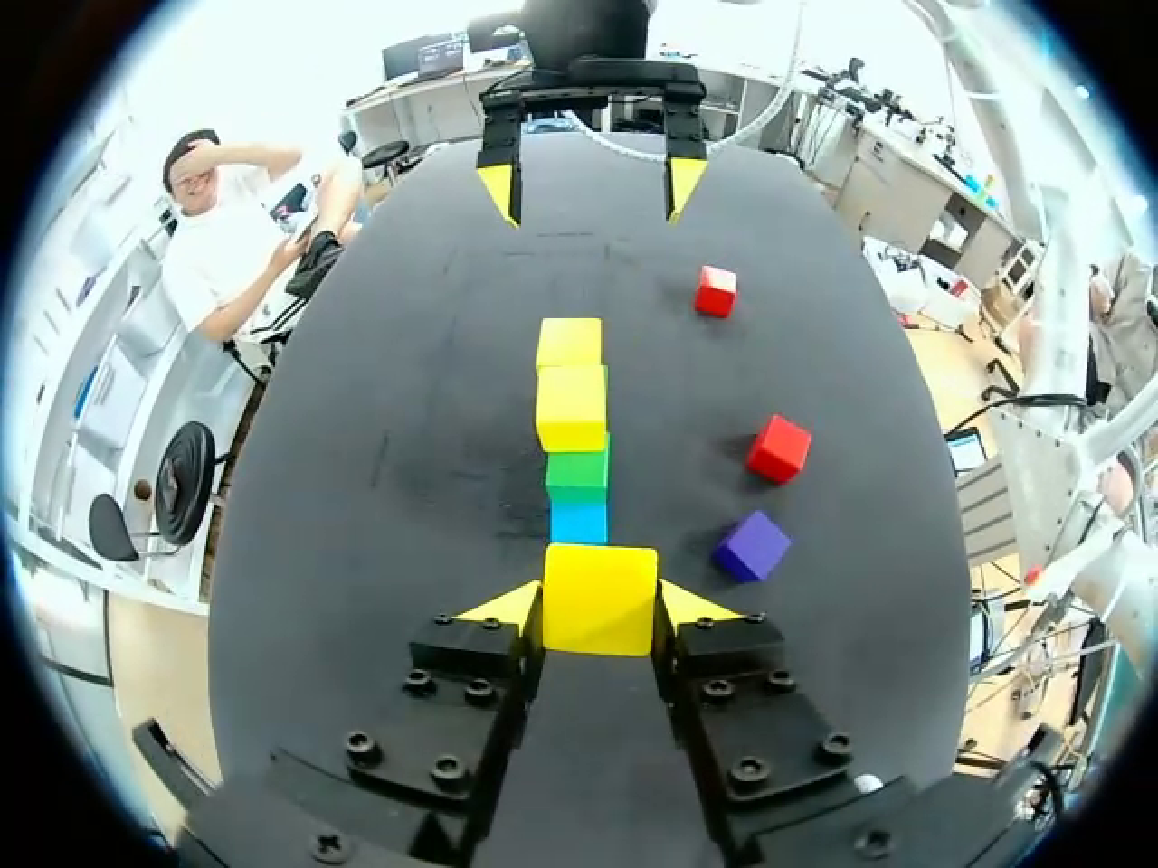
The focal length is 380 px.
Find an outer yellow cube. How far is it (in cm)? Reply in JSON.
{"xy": [569, 342], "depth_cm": 18.3}
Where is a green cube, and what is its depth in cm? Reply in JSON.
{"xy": [576, 474], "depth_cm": 18.3}
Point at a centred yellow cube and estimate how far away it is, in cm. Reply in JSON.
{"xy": [597, 586], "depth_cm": 10.2}
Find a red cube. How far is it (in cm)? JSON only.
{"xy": [778, 456], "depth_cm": 22.1}
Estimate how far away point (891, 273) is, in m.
1.242
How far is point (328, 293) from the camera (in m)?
0.338
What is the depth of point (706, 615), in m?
0.082
